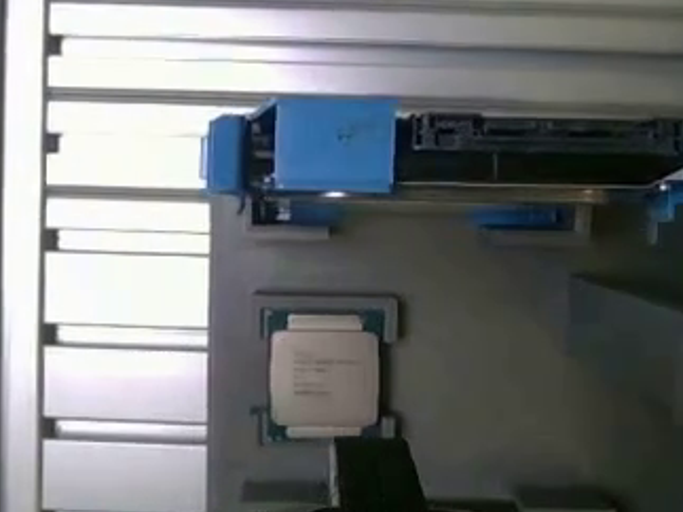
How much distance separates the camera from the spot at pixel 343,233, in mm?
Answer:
Approximately 334 mm
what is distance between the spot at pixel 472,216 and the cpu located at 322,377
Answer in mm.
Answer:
Approximately 87 mm
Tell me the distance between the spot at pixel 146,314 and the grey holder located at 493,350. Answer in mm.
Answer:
Approximately 142 mm
